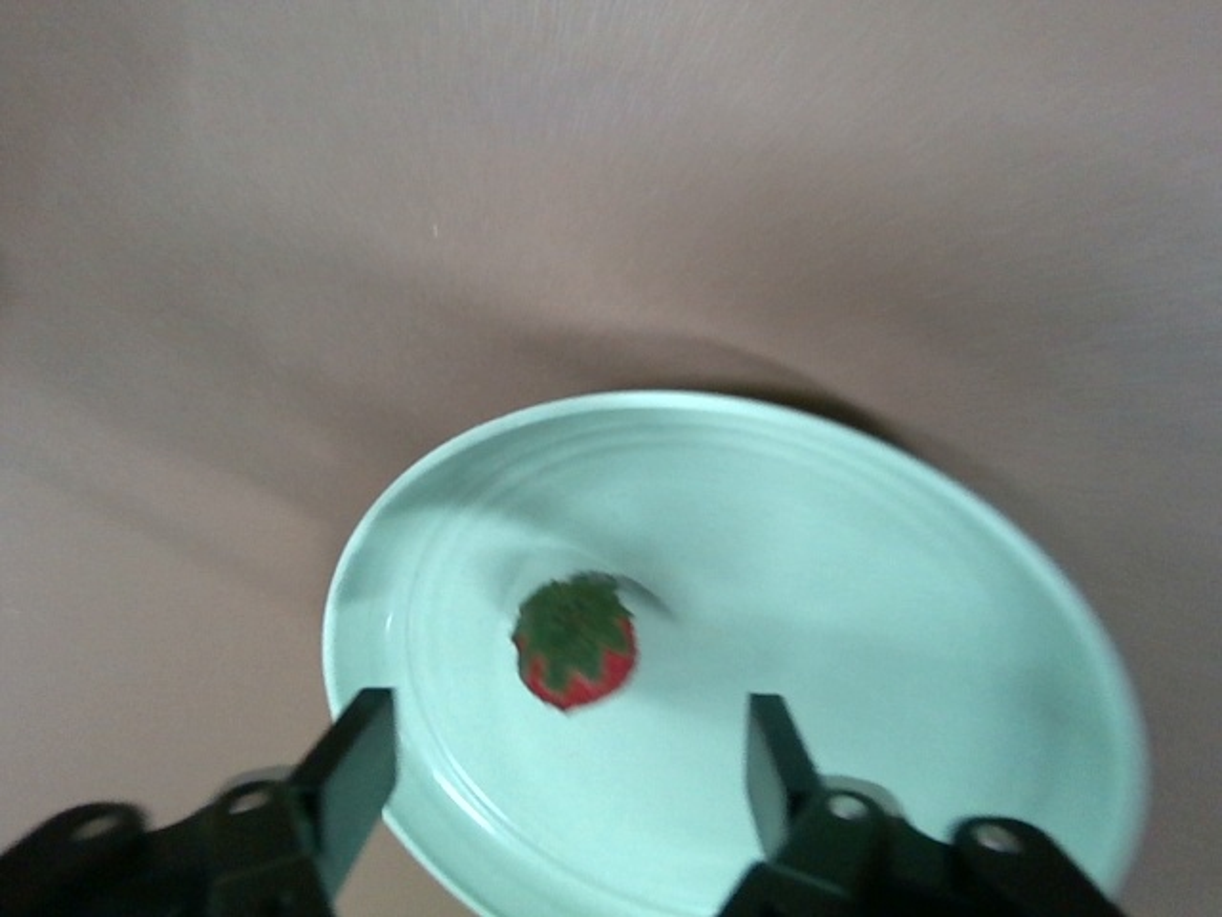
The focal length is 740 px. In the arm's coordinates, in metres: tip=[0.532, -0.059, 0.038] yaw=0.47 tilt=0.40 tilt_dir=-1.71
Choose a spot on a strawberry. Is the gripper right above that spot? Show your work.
Strawberry: pixel (575, 640)
Going straight down, the gripper lands at: (588, 701)
Gap right in the picture ≈ -0.003 m
Gap up in the picture ≈ 0.013 m
Picture right, in the arm's axes = (cos(yaw), sin(yaw)) = (cos(0.47), sin(0.47)) = (0.892, 0.453)
Picture up, in the arm's axes = (-sin(yaw), cos(yaw)) = (-0.453, 0.892)
Move = gap right * picture right + gap up * picture up = -0.003 * (0.892, 0.453) + 0.013 * (-0.453, 0.892) = (-0.009, 0.010) m
Goal = tip + move = (0.532, -0.059) + (-0.009, 0.010) = (0.523, -0.049) m
Length of the move = sqrt((-0.009)^2 + 0.010^2) = 0.013 m
Lined up (within 0.02 m)? 0.013 < 0.02, so yes
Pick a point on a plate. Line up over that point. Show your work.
Plate: pixel (915, 633)
Going straight down, the gripper lands at: (588, 701)
Gap right in the picture ≈ 0.076 m
Gap up in the picture ≈ 0.014 m
Picture right, in the arm's axes = (cos(yaw), sin(yaw)) = (cos(0.47), sin(0.47)) = (0.892, 0.453)
Picture up, in the arm's axes = (-sin(yaw), cos(yaw)) = (-0.453, 0.892)
Move = gap right * picture right + gap up * picture up = 0.076 * (0.892, 0.453) + 0.014 * (-0.453, 0.892) = (0.061, 0.047) m
Goal = tip + move = (0.532, -0.059) + (0.061, 0.047) = (0.593, -0.012) m
Length of the move = sqrt(0.061^2 + 0.047^2) = 0.077 m
Lined up before moving (within 0.02 m)? 0.077 >= 0.02, so no
